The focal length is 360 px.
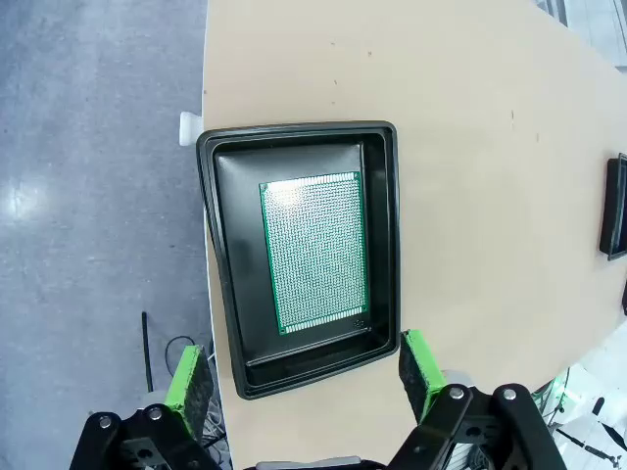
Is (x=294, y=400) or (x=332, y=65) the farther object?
(x=294, y=400)

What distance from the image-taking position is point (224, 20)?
210 mm

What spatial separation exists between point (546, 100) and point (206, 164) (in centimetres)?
41.0

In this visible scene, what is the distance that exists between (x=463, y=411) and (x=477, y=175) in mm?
287

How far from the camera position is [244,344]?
0.860 feet

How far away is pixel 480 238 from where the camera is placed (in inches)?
13.47

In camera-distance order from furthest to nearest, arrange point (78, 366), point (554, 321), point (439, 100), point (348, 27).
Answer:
1. point (78, 366)
2. point (554, 321)
3. point (439, 100)
4. point (348, 27)

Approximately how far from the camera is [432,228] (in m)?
0.314

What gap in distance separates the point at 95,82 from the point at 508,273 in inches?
45.96

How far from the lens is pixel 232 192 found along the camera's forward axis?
9.34 inches

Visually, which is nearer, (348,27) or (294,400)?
(348,27)

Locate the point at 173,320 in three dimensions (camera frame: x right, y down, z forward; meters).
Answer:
(-0.481, 0.283, 1.133)

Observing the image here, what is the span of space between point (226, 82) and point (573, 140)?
462 mm

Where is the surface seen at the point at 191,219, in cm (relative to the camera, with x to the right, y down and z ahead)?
(-39.3, -6.1, 109.5)

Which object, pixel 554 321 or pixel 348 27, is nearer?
pixel 348 27

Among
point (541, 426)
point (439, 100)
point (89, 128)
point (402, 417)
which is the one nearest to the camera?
point (541, 426)

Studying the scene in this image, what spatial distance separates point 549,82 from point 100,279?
1.242 metres

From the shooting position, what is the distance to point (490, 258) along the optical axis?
356mm

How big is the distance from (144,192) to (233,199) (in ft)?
3.020

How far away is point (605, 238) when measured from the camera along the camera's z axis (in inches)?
18.36

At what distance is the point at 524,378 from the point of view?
0.455 metres

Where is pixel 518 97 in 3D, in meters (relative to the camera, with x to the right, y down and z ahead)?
(0.232, -0.160, 0.331)

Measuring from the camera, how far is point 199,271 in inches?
44.77
